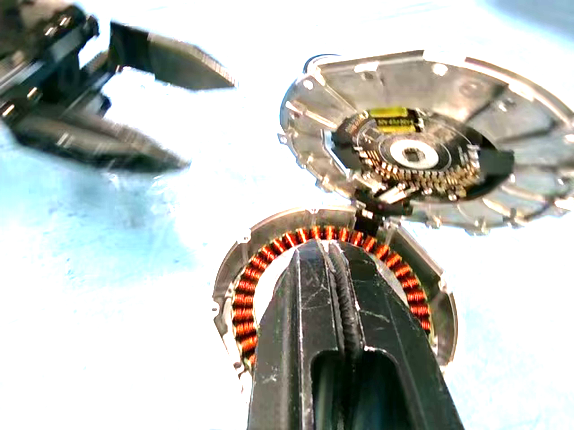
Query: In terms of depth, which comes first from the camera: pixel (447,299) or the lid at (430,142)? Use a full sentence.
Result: Comparing pixel (447,299) with the lid at (430,142), the nearer to the camera is the lid at (430,142).
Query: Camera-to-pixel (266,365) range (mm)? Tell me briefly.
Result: The range from the camera to pixel (266,365) is 61 mm.
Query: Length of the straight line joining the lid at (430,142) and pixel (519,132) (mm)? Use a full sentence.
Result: The straight-line distance between the lid at (430,142) and pixel (519,132) is 26 mm.
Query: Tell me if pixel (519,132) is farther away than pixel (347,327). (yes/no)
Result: Yes
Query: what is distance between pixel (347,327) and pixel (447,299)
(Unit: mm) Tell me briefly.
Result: As the crow flies, pixel (347,327) to pixel (447,299) is 88 mm.
